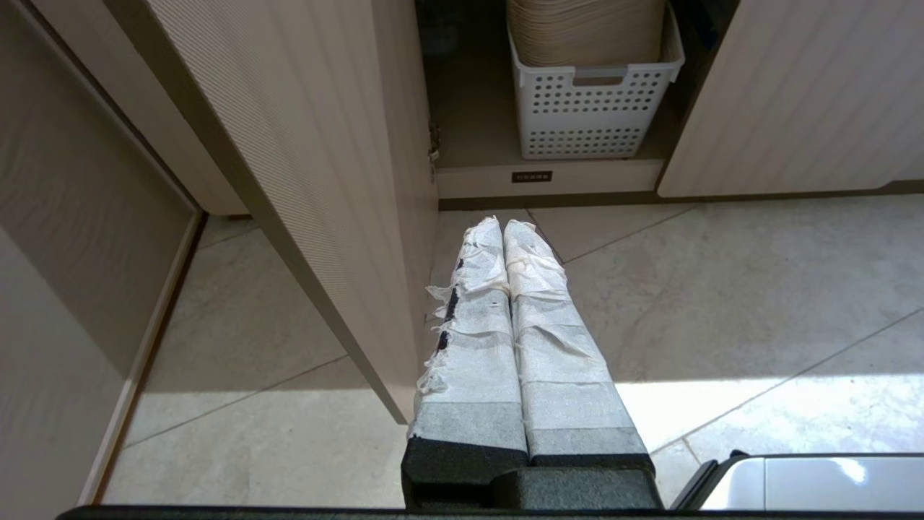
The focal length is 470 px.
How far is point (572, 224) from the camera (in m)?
0.903
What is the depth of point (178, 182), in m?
0.867
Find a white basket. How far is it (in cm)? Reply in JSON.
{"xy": [585, 121], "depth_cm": 80.6}
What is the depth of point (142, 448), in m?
0.714
